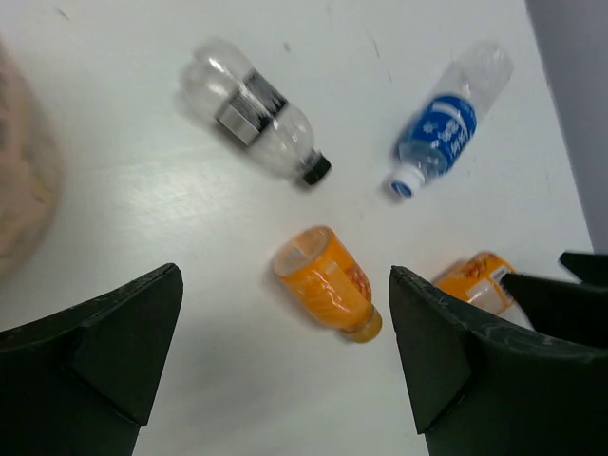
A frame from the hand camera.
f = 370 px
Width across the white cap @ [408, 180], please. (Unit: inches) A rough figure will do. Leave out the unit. 1
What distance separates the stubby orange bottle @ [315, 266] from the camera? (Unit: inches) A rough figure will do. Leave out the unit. 12
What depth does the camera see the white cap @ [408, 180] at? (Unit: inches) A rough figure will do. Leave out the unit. 15
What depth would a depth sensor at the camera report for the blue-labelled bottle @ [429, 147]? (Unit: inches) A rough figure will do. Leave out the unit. 15
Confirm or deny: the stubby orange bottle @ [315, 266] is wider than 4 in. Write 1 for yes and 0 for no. 0
